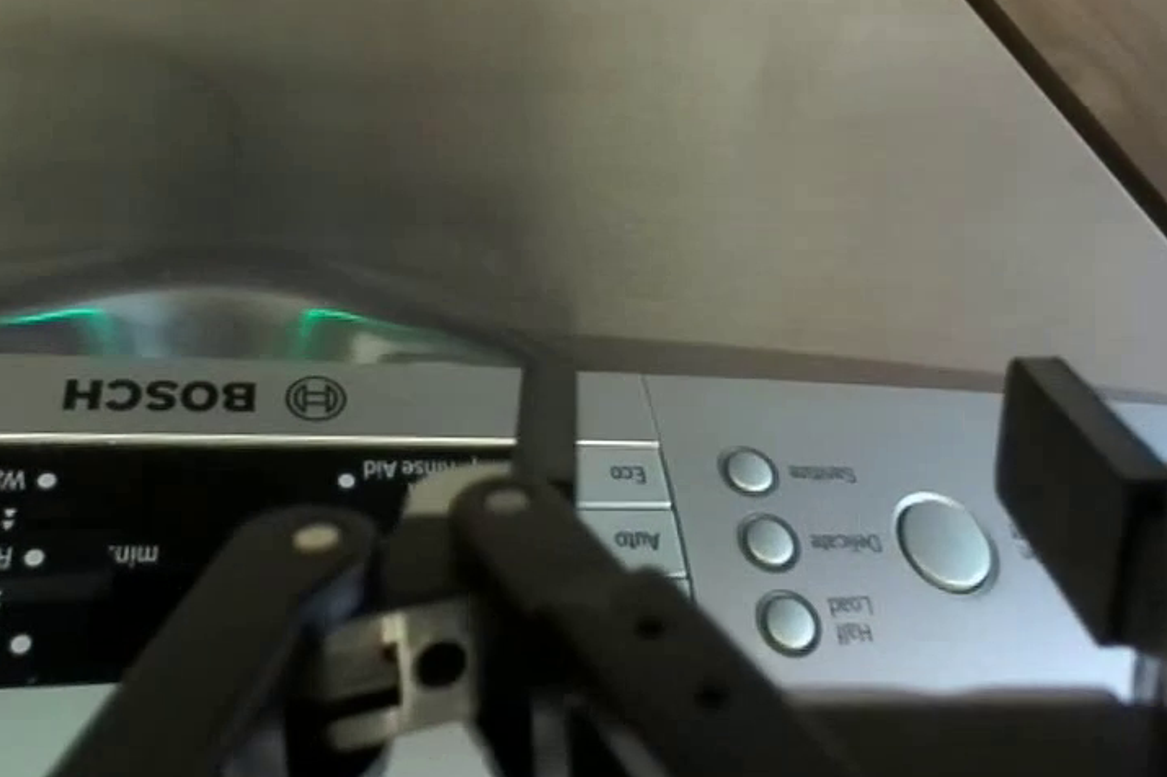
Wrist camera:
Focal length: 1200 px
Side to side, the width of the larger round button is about 2.3 centimeters.
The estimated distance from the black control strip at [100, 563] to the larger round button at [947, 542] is 16.5 centimeters.
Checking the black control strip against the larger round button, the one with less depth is the black control strip.
